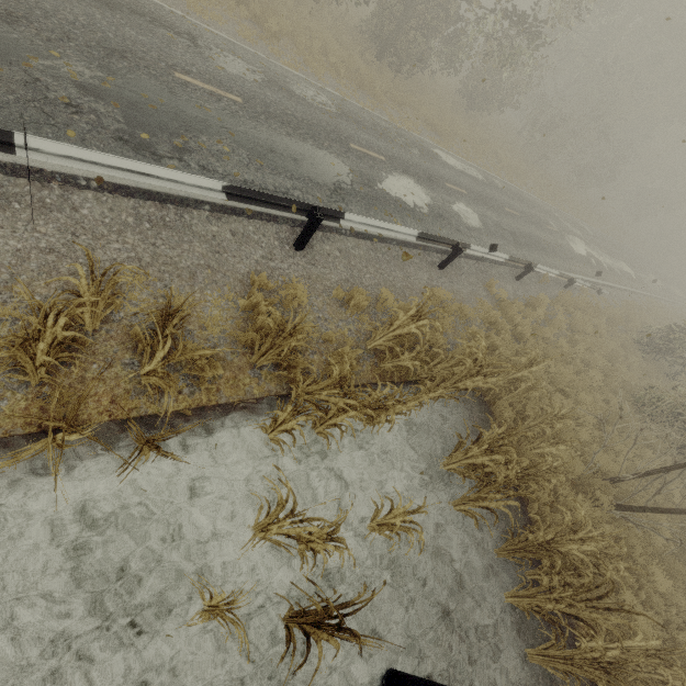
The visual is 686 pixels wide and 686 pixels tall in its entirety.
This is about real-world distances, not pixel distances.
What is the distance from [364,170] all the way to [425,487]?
8.85 m

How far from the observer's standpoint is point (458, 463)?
6416mm

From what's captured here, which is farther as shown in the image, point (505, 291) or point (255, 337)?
point (505, 291)

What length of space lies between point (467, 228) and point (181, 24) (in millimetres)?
10421

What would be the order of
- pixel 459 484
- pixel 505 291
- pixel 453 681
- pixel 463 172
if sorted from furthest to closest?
pixel 463 172
pixel 505 291
pixel 459 484
pixel 453 681

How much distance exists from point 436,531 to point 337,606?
2907 mm

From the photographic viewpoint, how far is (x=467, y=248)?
10619mm

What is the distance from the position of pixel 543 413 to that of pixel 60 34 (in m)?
13.3

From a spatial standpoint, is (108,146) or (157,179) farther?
(108,146)

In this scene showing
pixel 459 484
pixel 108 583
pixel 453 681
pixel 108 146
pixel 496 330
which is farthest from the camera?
pixel 496 330

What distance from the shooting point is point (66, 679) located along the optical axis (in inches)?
123

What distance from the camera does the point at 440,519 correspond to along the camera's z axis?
241 inches

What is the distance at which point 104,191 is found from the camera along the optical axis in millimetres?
5341

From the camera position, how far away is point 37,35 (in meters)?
5.93

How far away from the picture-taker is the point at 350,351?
6.09 m

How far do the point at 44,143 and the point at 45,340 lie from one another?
108 inches

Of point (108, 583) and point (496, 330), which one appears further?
point (496, 330)

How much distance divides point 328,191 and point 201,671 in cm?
888

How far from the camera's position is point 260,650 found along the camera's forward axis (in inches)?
155

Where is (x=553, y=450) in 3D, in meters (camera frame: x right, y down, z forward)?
(4.32, 2.20, 7.24)

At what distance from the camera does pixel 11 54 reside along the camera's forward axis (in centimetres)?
543

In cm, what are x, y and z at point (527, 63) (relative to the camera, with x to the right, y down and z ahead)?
(887, -1349, 1683)

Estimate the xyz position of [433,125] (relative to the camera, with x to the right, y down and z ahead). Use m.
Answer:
(4.81, -11.65, 18.72)
